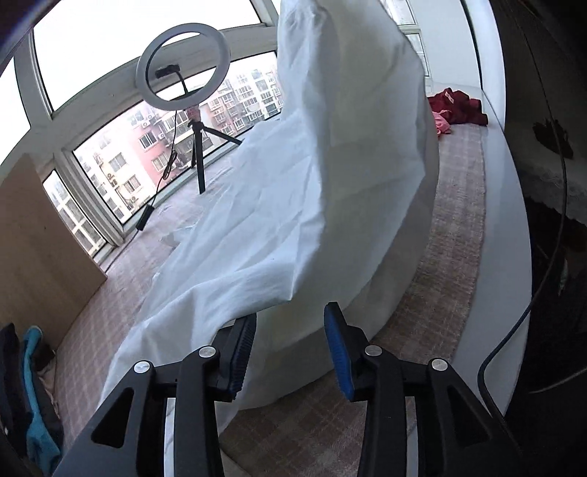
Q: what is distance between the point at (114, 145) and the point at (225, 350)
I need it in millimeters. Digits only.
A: 755
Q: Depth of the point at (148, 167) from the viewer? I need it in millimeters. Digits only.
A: 602
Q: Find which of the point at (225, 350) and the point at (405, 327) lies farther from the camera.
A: point at (405, 327)
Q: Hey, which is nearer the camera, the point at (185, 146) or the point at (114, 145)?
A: point at (114, 145)
